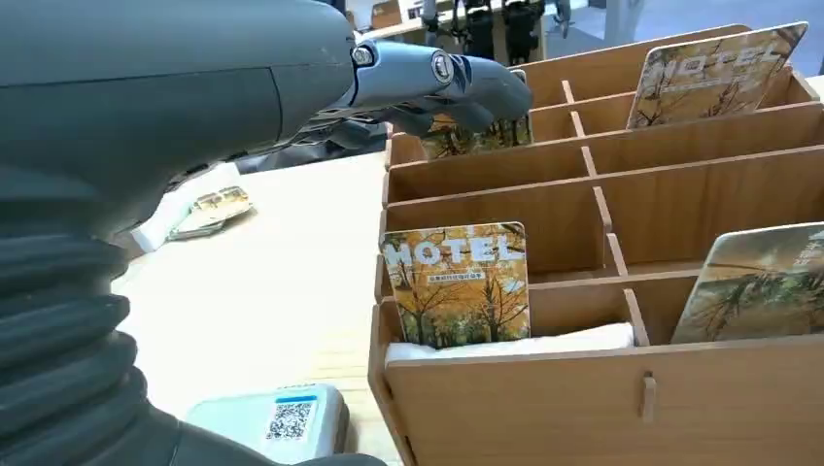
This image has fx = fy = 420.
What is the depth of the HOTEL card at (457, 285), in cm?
16.7
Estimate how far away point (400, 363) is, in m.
0.16
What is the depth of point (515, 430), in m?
0.17
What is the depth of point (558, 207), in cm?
19.6
